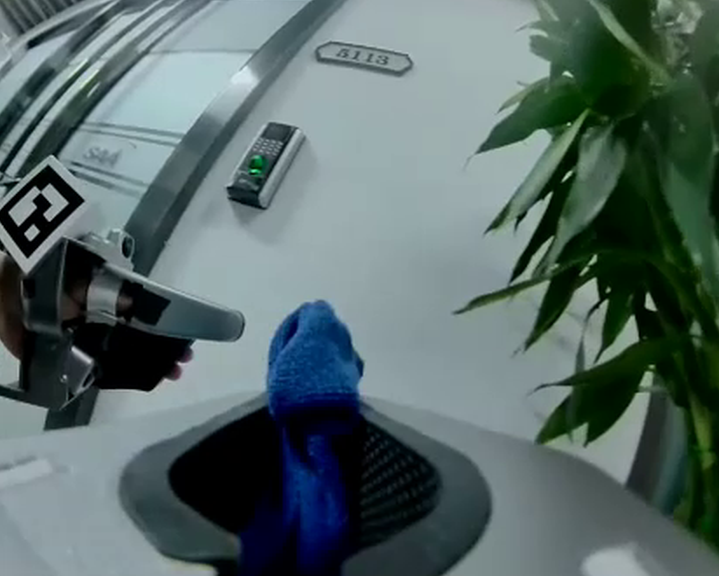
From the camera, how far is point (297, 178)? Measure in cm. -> 45.3
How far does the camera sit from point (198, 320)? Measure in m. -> 0.148
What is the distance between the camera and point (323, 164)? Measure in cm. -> 46.5
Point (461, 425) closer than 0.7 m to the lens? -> yes
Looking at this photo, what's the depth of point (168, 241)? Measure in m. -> 0.404
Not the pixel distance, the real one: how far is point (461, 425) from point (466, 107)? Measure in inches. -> 25.8
